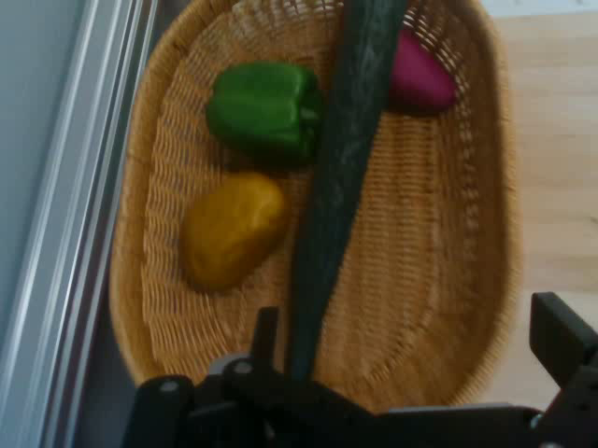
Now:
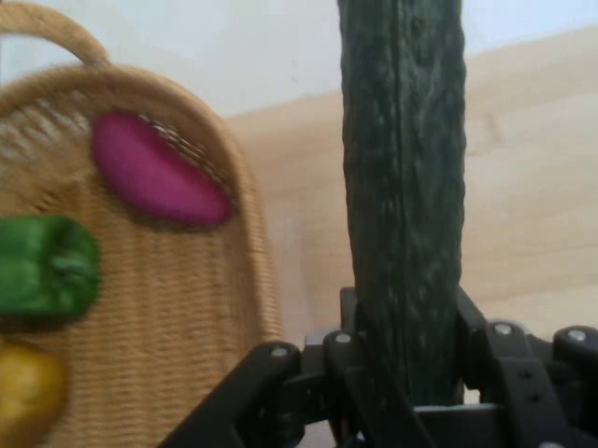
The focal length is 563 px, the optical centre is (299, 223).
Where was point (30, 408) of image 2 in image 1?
[267, 225]
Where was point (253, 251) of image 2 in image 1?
[501, 118]
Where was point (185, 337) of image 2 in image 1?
[393, 202]
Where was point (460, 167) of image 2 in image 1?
out of view
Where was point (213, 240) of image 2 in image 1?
[430, 125]
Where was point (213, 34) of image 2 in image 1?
out of view
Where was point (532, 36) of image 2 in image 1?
out of view
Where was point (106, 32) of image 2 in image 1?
out of view
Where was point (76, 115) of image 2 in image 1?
out of view
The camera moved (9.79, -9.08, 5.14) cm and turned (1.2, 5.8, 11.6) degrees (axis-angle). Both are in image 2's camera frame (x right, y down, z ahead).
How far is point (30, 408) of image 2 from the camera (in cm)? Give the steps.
In image 1: (267, 225)
Lens distortion: small
Without the rotation = (267, 225) rotated by (-1.2, -5.8, -11.6) degrees = (212, 249)
Parallax in x = 212 - 30 = 182 px
Pixels from centre = 212 - 299 = -87 px
Depth = (focal length * move right - pixels from centre * move ahead) / parallax = (563 * 9.79 - (-87) * 5.14) / 182 = (5511.77 - (-447.18)) / 182 = 5958.95 / 182 = 32.7 cm
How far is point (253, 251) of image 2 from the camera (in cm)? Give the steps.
In image 1: (501, 118)
Lens distortion: small
Without the rotation = (501, 118) rotated by (-1.2, -5.8, -11.6) degrees = (415, 101)
Parallax in x = 415 - 253 = 162 px
Pixels from centre = 415 - 299 = 116 px
Depth = (focal length * move right - pixels from centre * move ahead) / parallax = (563 * 9.79 - 116 * 5.14) / 162 = (5511.77 - 596.24) / 162 = 4915.53 / 162 = 30.3 cm
